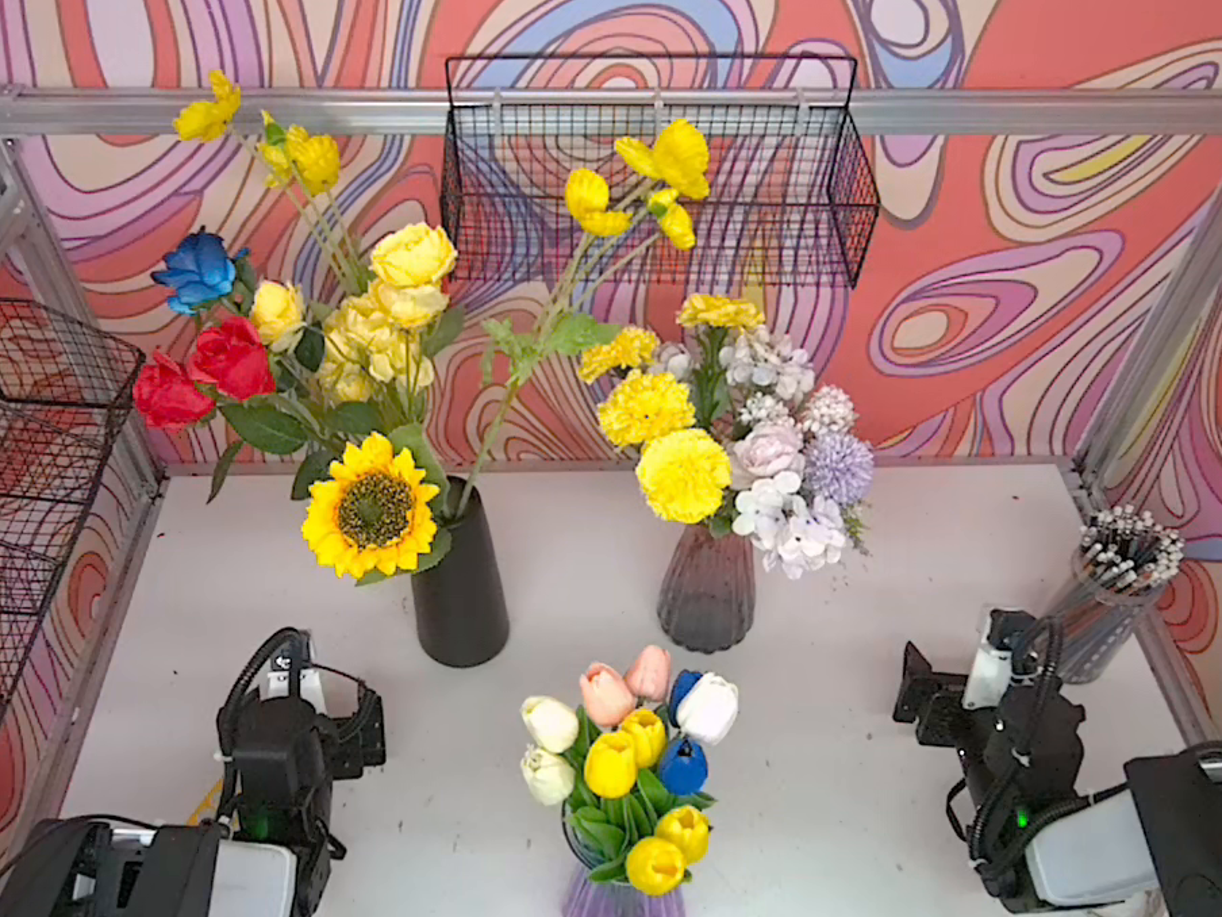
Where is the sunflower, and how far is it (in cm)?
(373, 511), 66.9 cm
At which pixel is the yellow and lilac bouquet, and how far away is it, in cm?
(722, 414), 91.9 cm
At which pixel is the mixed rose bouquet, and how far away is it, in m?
(348, 337), 0.764 m
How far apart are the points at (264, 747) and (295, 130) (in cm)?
49.2
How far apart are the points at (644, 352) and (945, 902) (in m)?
0.558
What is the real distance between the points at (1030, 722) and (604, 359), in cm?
44.3
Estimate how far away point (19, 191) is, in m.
0.945
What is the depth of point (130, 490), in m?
1.238
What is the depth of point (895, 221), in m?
1.028
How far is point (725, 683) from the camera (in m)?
0.665
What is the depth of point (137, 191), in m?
0.983
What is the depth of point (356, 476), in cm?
66.5
